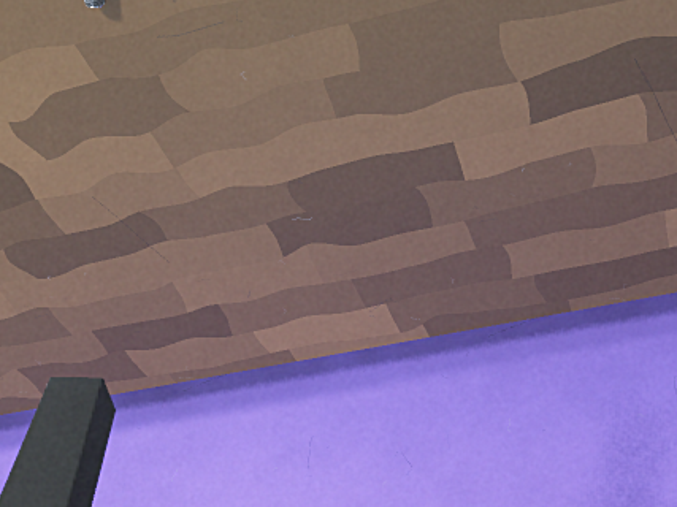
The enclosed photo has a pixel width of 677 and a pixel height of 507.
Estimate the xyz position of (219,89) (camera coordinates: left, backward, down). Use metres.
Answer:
(0.065, -0.460, -0.090)

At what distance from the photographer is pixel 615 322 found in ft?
2.25

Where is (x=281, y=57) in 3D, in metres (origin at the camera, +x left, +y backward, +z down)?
(0.030, -0.443, -0.104)

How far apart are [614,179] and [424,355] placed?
0.29m

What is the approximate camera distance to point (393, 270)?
55.4 cm

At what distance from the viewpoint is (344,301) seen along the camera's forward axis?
0.58 metres

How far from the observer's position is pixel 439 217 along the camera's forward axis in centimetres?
51.8

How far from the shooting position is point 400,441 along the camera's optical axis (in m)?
0.68

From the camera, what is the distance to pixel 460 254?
1.770 feet

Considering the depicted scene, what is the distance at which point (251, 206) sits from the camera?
1.709 feet

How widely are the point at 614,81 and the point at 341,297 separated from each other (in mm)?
233

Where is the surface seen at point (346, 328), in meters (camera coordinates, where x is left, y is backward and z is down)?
(-0.006, -0.601, 0.054)

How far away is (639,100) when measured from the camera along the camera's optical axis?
447 mm

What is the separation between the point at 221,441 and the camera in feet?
2.46
